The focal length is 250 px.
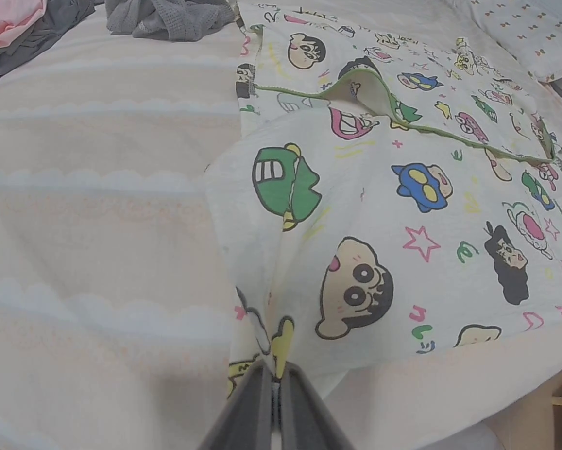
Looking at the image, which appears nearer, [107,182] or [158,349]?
[158,349]

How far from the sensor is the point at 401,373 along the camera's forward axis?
109 millimetres

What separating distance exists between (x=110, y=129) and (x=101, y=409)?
17.6 cm

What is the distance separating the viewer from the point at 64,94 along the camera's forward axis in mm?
170

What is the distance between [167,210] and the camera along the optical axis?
13.0 cm

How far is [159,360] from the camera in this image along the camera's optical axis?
0.095 m

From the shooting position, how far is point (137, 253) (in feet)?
0.379

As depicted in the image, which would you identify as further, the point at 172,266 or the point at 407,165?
the point at 407,165

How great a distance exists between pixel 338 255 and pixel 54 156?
0.198 metres

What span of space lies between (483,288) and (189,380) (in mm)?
165

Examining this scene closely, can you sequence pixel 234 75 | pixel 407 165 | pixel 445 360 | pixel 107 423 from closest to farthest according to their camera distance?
pixel 107 423, pixel 445 360, pixel 407 165, pixel 234 75

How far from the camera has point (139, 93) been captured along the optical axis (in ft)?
0.586

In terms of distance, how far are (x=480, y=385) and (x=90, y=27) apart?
566mm

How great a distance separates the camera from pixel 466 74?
0.313 meters

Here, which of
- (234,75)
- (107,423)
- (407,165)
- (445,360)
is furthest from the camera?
(234,75)

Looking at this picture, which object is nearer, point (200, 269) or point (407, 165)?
point (200, 269)

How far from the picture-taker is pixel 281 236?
0.119 metres

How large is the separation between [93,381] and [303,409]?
9.6 cm

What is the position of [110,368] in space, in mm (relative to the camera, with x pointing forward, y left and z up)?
(89, 76, -64)

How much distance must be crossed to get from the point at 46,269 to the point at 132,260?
0.051 metres

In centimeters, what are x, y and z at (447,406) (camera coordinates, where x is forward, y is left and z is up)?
(10.7, -9.6, -10.2)

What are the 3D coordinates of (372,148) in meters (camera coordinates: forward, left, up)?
(0.158, -0.060, 0.051)

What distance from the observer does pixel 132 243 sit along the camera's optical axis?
0.118 meters
